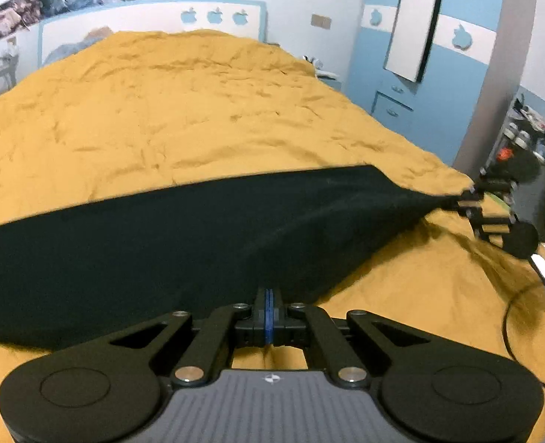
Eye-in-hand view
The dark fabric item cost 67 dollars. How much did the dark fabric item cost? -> It cost 67 dollars.
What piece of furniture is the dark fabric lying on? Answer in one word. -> Bed
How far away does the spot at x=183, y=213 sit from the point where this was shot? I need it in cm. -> 31.2 centimeters
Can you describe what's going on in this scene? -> A long piece of dark fabric lies across a yellow bed cover, with one end raised near a black device at the right. A black gripper is visible along the bottom edge. Behind the bed there is a pale blue and white headboard and a matching blue panel with small decorative shapes.
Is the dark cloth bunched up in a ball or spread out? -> The dark cloth is mostly spread out, with some folds along it.
